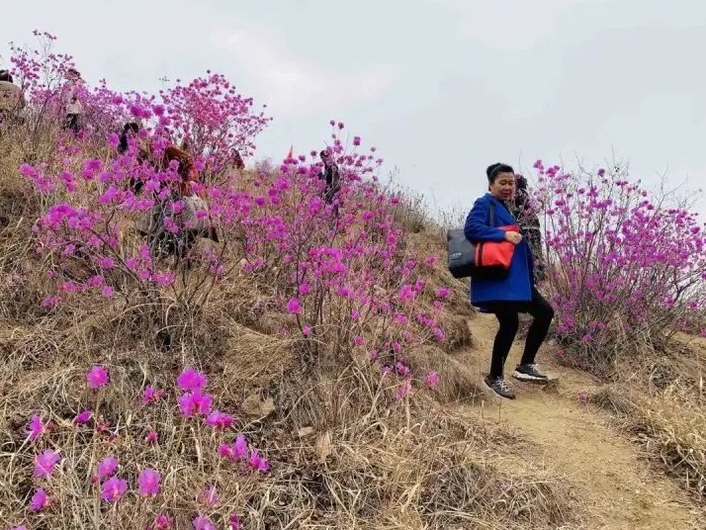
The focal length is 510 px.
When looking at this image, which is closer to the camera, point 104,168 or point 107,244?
point 107,244

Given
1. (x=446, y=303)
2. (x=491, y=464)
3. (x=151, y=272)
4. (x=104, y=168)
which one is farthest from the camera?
(x=446, y=303)

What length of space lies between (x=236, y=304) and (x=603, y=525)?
7.34 feet

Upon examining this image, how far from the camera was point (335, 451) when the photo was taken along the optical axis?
2.10 meters

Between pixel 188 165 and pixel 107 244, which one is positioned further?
pixel 188 165

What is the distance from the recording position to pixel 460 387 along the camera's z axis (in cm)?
326

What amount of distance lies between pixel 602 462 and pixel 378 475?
132cm

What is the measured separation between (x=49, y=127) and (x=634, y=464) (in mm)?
5192

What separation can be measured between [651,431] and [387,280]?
5.90 feet

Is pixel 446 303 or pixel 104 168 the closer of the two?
pixel 104 168

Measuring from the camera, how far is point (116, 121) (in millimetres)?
6127

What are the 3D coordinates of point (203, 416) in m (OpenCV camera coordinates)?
(-0.59, 0.60, 2.03)

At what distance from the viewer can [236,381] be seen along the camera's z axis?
2.48m

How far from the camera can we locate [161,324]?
2621 mm

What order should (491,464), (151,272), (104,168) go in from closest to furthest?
(491,464)
(151,272)
(104,168)

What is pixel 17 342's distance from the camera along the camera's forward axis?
2.45 m

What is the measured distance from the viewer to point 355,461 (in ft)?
6.67

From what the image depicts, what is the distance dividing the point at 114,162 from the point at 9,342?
1.08 meters

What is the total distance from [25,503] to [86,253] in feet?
4.88

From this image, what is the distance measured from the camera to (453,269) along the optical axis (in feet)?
10.6

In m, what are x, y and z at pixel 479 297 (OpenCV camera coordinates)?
(0.79, 0.20, 3.22)

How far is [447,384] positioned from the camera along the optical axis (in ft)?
10.6

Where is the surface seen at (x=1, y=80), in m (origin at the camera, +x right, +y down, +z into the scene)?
(-3.84, -2.01, 5.59)
